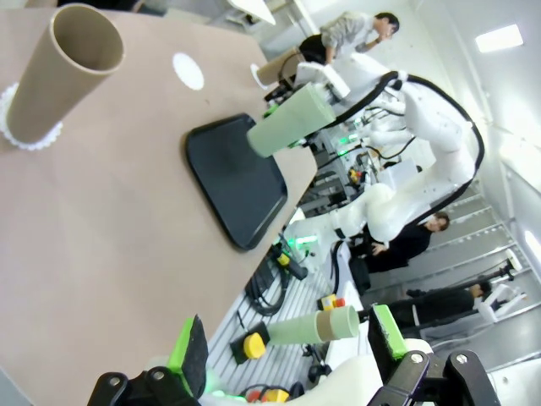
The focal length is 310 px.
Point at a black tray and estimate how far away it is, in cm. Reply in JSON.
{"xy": [243, 183], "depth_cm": 68.0}
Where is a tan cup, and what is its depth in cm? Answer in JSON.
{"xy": [79, 50], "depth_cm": 25.5}
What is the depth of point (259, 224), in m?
0.69
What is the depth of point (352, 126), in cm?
249.6
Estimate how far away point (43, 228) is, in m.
0.28
